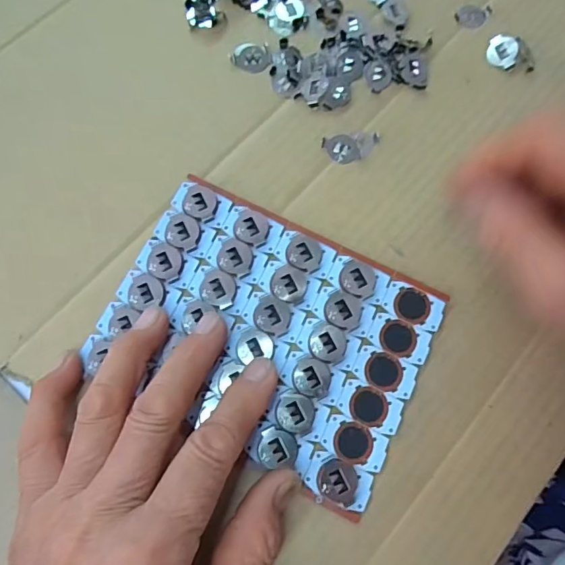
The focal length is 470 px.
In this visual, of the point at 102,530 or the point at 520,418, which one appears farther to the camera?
the point at 520,418

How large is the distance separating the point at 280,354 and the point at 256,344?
0.50 inches

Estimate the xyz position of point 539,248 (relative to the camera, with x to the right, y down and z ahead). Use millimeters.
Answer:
(101, -13, 185)

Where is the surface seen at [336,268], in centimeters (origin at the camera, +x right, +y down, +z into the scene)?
(2.7, -0.7, 24.0)

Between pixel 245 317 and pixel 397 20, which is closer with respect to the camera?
pixel 245 317

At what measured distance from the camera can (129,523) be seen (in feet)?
0.517

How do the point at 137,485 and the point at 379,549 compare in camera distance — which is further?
the point at 379,549

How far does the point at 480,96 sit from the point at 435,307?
0.134 metres

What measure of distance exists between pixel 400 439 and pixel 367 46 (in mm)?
219

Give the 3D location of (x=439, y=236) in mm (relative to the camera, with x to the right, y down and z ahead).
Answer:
(83, -24, 251)

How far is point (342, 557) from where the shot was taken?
0.679ft

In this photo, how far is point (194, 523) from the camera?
0.166 m

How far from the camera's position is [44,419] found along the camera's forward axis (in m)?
0.198

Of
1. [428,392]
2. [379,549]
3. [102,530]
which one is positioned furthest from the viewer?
[428,392]

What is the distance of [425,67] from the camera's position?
0.909 feet

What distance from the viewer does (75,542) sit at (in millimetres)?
157

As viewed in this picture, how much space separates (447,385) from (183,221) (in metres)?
0.155

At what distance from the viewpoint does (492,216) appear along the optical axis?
19.7 centimetres

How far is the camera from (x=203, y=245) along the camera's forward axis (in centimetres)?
24.2

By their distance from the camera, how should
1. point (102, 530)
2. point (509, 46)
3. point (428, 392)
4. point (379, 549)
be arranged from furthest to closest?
point (509, 46) → point (428, 392) → point (379, 549) → point (102, 530)

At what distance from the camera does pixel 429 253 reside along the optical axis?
24.8 cm

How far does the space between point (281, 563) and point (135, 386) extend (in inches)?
3.94

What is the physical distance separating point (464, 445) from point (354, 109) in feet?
0.615
